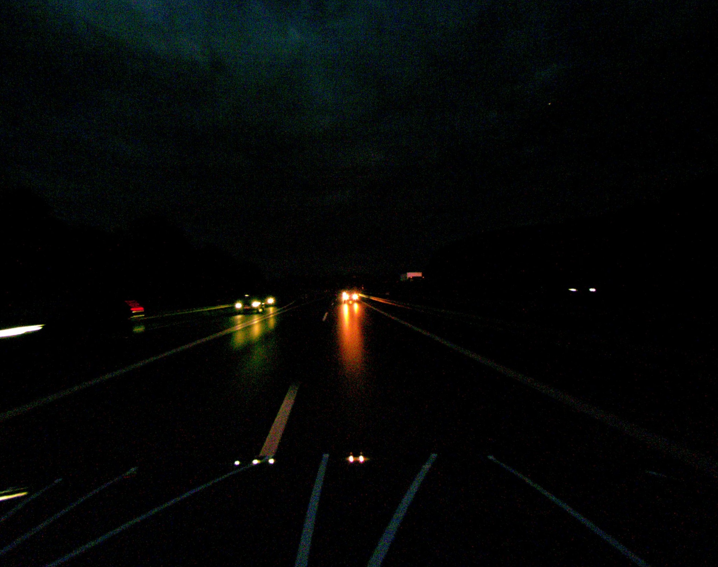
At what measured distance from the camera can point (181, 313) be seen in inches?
802

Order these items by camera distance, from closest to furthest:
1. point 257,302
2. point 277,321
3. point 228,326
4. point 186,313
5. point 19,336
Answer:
1. point 19,336
2. point 228,326
3. point 277,321
4. point 186,313
5. point 257,302

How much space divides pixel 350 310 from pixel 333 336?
44.3ft

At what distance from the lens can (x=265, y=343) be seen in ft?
33.6

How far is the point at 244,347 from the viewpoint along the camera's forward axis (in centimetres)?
946

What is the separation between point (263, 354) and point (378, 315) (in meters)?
12.2

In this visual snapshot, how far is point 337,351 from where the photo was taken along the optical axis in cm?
862

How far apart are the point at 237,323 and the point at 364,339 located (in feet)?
29.4

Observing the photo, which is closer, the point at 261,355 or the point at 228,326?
the point at 261,355

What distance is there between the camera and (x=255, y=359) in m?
7.70

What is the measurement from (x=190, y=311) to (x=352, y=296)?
25264 millimetres

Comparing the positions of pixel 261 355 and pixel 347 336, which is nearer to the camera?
pixel 261 355

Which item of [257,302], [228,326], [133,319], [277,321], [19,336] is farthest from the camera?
[257,302]

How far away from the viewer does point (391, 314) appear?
20183 millimetres

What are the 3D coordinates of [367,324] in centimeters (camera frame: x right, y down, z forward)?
(38, 192, 1520)

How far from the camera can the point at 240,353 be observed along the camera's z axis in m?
8.49

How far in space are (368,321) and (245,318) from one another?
8331mm

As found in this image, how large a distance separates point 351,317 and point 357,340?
8.09 meters

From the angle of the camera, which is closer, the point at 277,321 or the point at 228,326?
the point at 228,326

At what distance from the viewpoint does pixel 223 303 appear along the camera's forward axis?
35.8 m

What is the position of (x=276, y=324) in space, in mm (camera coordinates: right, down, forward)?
(-4209, 2102, 15954)

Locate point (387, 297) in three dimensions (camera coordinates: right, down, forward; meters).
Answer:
(2.40, 1.24, 27.89)

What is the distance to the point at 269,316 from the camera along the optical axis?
20815 mm
